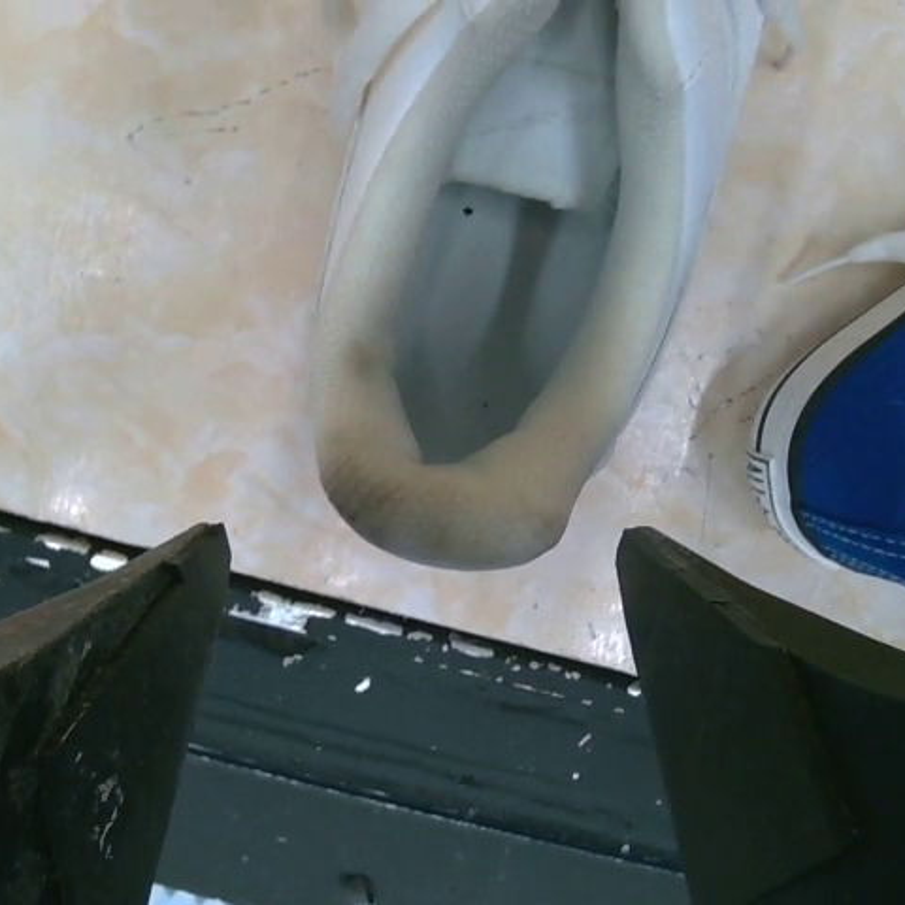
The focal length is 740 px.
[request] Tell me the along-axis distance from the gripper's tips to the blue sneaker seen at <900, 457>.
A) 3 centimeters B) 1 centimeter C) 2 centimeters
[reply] A
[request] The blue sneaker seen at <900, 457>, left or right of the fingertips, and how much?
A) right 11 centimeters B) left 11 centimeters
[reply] A
